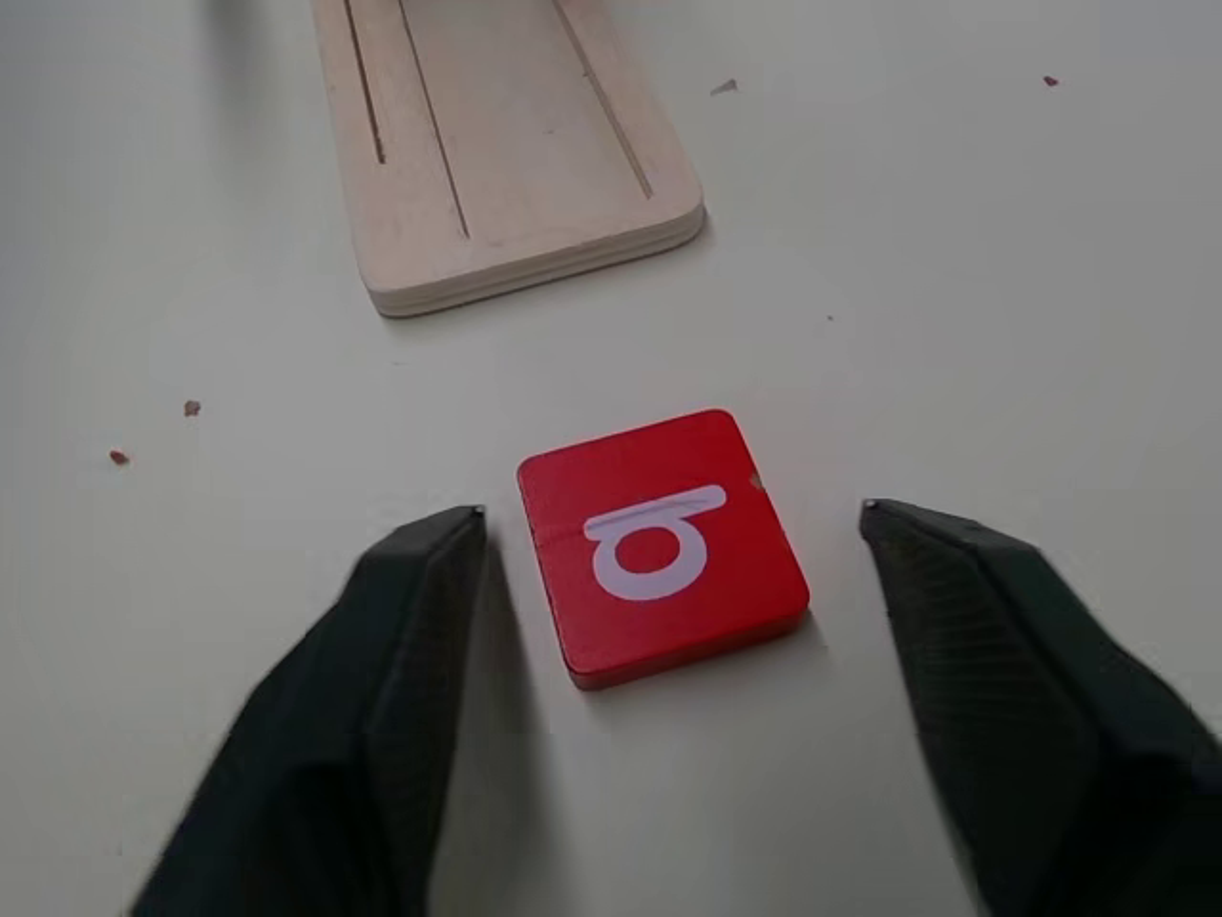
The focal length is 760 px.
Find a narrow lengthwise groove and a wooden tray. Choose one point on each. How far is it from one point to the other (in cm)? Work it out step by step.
Narrow lengthwise groove: pixel (631, 153), depth ≈ 14.7 cm
Wooden tray: pixel (510, 153), depth ≈ 14.9 cm
Difference in the image plane ≈ 2.4 cm
Depth difference = 14.9 − 14.7 = 0.2 cm
Straight-line distance = √(difference in the image plane² + depth difference²) = √(2.4² + 0.2²) = 2.4 cm
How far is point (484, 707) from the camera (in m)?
0.101
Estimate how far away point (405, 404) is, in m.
0.127
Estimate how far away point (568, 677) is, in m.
0.103
